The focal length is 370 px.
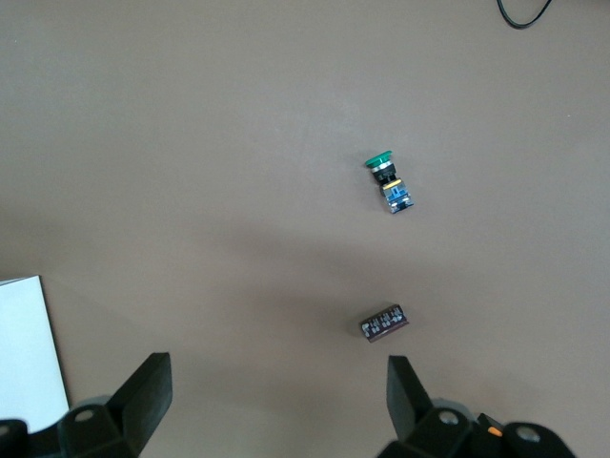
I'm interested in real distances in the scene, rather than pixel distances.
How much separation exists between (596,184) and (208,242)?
21.11 inches

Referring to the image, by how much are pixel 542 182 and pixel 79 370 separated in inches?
28.87

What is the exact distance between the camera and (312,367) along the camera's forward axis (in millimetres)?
545

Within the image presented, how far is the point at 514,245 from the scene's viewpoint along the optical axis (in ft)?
1.653

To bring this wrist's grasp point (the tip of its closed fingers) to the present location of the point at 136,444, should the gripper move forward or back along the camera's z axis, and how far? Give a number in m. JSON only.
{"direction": "back", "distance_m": 0.043}

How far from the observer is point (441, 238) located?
51.0 cm

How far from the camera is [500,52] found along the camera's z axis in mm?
476

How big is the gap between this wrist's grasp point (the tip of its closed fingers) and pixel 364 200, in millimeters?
373

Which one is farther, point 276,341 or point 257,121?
point 276,341

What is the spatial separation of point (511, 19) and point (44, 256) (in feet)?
2.410

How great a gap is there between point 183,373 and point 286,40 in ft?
1.655

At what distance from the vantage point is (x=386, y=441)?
0.551 m

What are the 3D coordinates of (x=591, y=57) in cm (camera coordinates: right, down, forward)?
(36.4, -22.1, 46.9)

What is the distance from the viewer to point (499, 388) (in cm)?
52.9

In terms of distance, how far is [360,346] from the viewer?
0.536 metres

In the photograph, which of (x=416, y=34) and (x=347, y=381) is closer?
(x=416, y=34)

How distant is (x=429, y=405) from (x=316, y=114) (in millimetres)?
441

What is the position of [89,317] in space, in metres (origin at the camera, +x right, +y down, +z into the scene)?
(-0.334, 0.133, 0.559)

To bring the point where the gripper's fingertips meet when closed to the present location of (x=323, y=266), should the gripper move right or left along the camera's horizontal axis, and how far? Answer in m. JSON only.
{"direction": "right", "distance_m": 0.034}

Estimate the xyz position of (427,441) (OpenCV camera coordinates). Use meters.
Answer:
(0.031, 0.055, 0.095)

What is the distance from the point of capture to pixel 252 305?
540 millimetres

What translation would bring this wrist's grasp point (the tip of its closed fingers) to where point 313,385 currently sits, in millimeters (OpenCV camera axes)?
(19, 170, 384)

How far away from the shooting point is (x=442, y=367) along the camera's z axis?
53.2 centimetres

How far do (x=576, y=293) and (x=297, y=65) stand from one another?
494 millimetres
